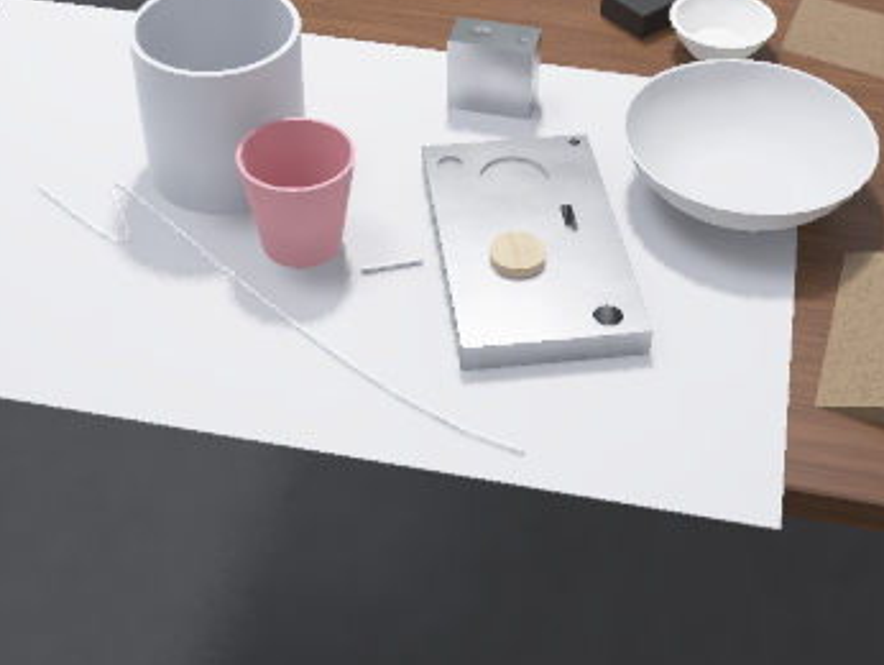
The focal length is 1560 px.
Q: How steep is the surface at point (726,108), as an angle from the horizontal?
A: 45°
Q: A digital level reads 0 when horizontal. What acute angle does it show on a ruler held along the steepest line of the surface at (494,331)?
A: 1°
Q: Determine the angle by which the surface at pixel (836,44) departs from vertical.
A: 63°
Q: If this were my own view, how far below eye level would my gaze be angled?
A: 45°
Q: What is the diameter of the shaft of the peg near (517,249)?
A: 1.6in
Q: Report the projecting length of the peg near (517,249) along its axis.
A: 0.3in
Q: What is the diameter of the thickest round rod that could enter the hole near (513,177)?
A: 2.0in
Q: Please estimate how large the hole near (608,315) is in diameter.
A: 0.8in
